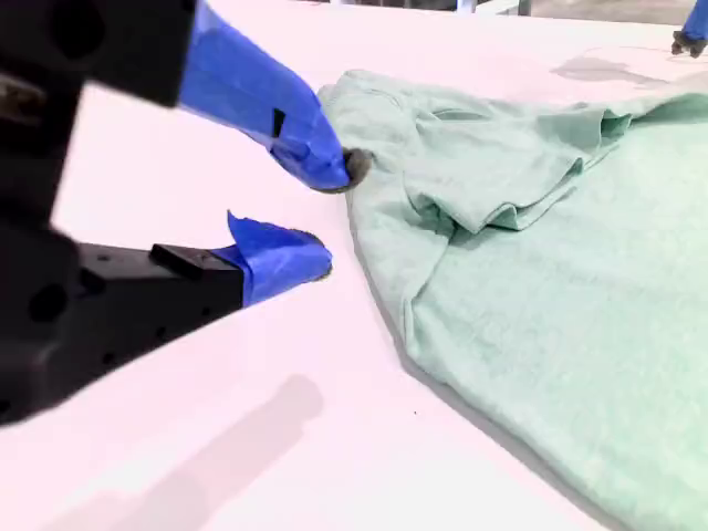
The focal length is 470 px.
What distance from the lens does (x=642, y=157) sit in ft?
0.674

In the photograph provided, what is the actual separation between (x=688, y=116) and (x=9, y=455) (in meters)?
0.296

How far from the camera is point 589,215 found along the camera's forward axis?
0.179 meters

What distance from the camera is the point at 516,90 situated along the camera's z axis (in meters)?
0.284

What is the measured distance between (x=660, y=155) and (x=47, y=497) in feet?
0.815

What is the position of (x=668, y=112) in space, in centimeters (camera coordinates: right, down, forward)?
(13.5, -7.4, 22.8)

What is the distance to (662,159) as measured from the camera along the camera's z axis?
0.203m

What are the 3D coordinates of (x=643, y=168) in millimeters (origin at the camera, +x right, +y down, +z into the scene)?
(109, -39, 199)

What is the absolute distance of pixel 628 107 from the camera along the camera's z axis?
0.727 feet

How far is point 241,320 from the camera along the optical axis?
0.585ft

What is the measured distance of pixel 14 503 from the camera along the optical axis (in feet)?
0.410

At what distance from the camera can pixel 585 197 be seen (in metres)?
0.187

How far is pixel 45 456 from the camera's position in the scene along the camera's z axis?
13.6 cm

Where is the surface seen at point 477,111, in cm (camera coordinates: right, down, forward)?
(4.9, -7.9, 23.8)

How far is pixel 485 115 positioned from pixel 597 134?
0.177ft

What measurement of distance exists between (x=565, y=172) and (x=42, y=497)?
0.670 feet
